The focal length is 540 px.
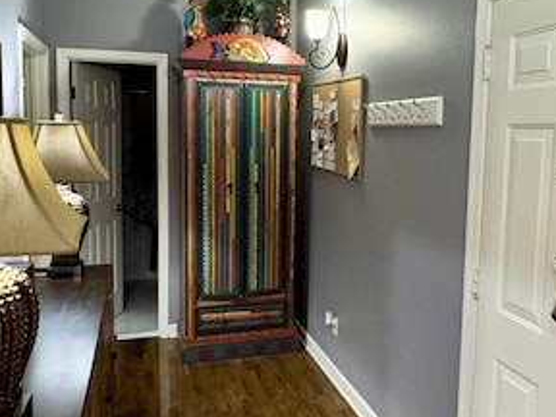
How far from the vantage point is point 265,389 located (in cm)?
319

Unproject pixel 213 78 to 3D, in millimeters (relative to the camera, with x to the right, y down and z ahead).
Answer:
(-388, -809, 3335)

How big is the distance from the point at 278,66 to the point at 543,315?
2340 mm

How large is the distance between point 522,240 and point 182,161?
7.47ft

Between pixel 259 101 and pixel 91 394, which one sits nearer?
pixel 91 394

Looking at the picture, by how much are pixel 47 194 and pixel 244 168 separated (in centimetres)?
244

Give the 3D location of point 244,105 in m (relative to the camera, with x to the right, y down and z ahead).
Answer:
(-0.20, -0.66, 3.41)

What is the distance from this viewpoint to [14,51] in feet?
8.75

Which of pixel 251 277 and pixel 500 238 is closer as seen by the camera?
pixel 500 238

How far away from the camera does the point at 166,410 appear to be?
9.68ft

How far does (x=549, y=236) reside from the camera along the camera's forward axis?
1516mm

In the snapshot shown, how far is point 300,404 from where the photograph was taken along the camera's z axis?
9.90ft

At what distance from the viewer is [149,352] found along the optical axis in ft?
12.3

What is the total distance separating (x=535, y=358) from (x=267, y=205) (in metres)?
2.19

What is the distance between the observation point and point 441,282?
82.5 inches

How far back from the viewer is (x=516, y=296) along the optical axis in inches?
65.3

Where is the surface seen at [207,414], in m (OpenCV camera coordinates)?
(-0.36, 1.07, 2.90)

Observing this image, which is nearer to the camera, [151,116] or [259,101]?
[259,101]

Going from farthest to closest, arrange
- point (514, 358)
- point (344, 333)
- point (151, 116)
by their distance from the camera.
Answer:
point (151, 116)
point (344, 333)
point (514, 358)

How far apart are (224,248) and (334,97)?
1.19 m

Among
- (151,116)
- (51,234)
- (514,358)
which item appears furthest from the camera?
(151,116)

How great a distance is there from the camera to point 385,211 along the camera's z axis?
258cm

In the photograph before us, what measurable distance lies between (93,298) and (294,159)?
171 centimetres
